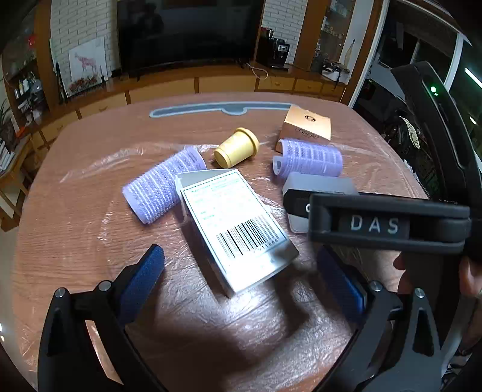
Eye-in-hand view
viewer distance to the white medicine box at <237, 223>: 10.9 centimeters
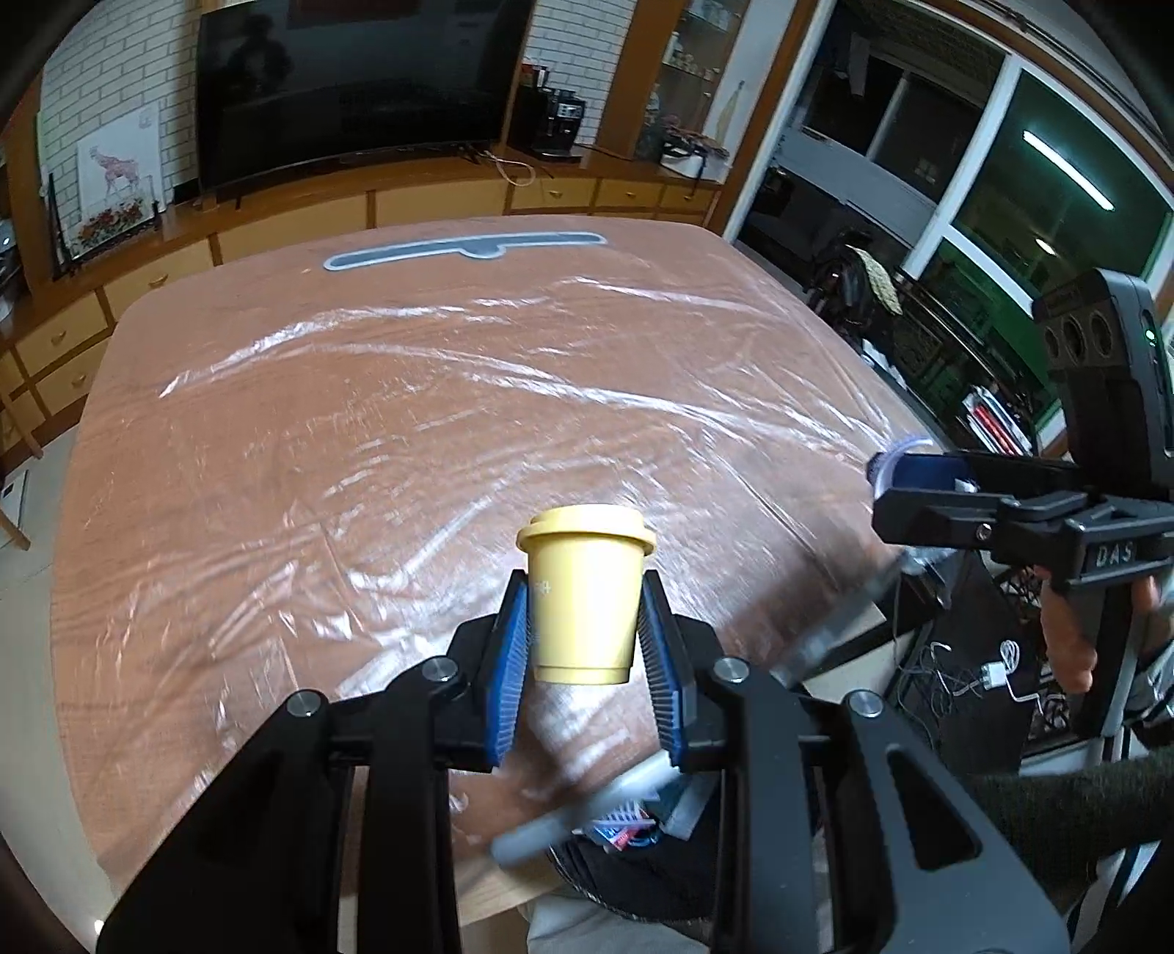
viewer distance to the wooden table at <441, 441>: 21.7 centimeters
